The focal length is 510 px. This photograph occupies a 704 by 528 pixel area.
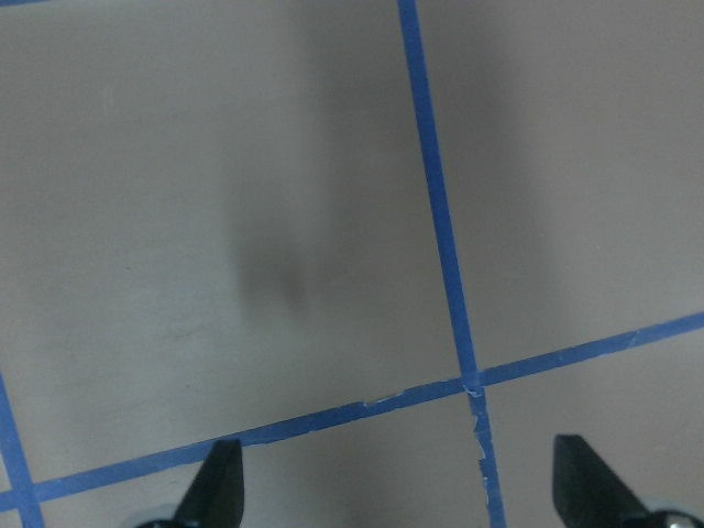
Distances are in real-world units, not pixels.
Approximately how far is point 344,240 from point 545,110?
13.6cm

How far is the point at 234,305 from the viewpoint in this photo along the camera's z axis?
0.267 m

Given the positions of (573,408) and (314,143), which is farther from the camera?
(573,408)

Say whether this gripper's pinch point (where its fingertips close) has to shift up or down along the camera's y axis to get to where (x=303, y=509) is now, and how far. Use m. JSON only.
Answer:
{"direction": "down", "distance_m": 0.077}

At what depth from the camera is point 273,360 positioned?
0.273 metres

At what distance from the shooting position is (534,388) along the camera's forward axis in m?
0.299

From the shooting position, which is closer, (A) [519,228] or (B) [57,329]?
(B) [57,329]

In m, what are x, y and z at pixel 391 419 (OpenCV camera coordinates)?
(0.020, 0.086, 0.286)

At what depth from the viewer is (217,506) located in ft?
0.399

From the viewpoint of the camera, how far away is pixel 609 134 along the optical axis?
29.6cm

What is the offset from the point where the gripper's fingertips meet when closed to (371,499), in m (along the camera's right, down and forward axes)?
(-0.003, 0.074, 0.126)

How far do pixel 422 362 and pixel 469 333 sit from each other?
3.1 cm

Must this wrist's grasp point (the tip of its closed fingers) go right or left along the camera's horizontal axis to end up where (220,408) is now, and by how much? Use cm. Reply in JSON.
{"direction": "left", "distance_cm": 8.3}

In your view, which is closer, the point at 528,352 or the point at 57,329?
the point at 57,329

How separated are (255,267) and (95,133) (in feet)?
0.335

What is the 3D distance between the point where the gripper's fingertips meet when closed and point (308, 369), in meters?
0.122

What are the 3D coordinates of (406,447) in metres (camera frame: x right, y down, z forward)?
(0.029, 0.102, 0.288)

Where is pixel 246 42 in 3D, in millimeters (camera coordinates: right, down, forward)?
(-55, -114, 259)

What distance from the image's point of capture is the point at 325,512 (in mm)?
283

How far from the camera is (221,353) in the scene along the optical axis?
0.268m

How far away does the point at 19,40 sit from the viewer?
24.2 centimetres

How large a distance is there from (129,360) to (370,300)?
0.421 feet

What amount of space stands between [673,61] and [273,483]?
0.334 m

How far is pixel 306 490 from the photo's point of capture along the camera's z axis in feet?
0.919

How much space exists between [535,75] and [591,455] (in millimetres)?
224
